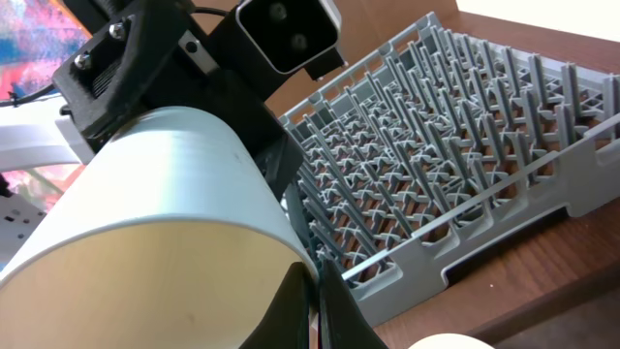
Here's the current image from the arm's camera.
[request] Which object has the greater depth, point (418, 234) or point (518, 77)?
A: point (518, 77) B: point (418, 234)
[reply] A
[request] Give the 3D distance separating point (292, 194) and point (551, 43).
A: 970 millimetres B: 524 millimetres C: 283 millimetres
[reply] B
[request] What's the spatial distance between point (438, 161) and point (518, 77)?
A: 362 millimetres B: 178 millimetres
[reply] B
